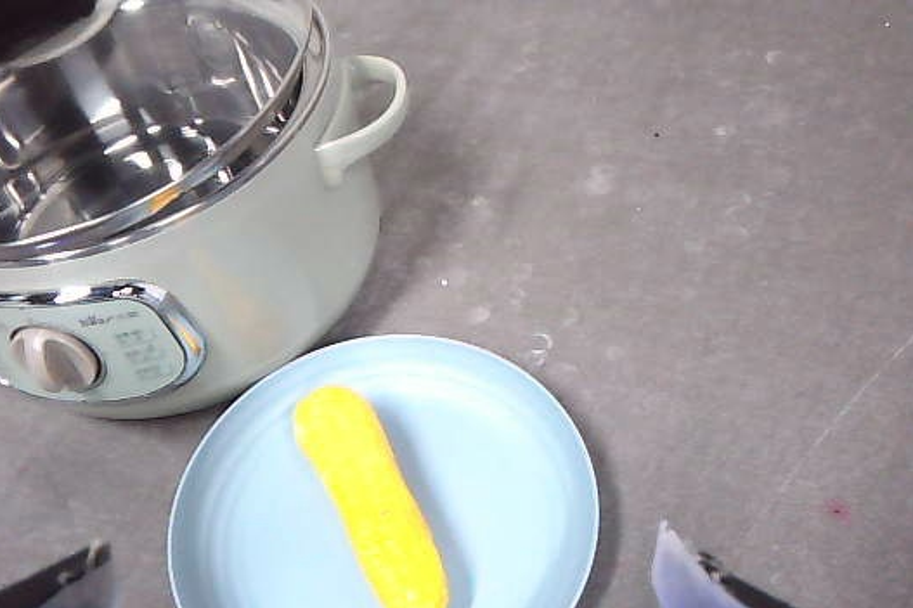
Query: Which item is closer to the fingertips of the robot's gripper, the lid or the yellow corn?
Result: yellow corn
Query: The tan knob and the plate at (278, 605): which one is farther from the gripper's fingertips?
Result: tan knob
